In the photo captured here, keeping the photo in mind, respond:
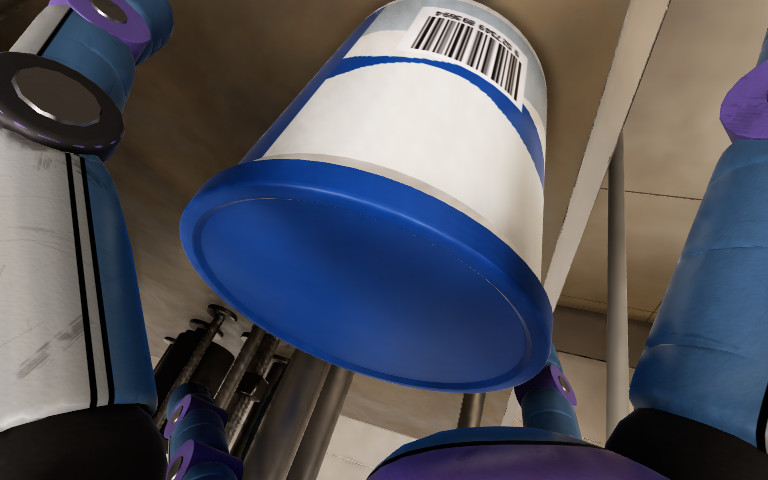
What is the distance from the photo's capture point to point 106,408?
5.2 centimetres

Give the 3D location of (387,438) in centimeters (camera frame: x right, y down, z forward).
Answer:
(1.3, 71.7, 150.2)

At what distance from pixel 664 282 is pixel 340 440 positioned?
1264 mm

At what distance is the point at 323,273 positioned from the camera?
129 millimetres

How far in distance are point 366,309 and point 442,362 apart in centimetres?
4.0

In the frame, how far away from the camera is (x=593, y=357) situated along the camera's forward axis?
1.567m

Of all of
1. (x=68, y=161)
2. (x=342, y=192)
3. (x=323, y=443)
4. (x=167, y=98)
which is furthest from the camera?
(x=323, y=443)

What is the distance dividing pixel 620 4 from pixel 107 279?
18.7 cm

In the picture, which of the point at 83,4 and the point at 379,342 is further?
the point at 379,342

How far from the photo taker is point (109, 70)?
0.289ft

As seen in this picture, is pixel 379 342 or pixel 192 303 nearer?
pixel 379 342

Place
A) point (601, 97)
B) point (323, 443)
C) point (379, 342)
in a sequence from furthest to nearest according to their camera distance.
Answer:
point (323, 443), point (601, 97), point (379, 342)

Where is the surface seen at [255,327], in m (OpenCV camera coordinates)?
(-0.149, 0.101, 0.481)

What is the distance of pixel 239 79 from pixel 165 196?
0.191 m

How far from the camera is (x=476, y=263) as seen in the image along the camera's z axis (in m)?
0.097

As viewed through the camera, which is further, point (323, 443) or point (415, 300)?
point (323, 443)

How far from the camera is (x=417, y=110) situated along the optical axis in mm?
120

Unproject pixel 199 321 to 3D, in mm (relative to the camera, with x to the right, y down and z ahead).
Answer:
(-299, 132, 674)

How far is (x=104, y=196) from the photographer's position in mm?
68

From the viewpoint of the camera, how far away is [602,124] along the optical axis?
196 millimetres

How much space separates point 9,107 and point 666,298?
0.343ft

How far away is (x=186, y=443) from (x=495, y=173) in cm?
14.9

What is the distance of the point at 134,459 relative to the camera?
5.1cm
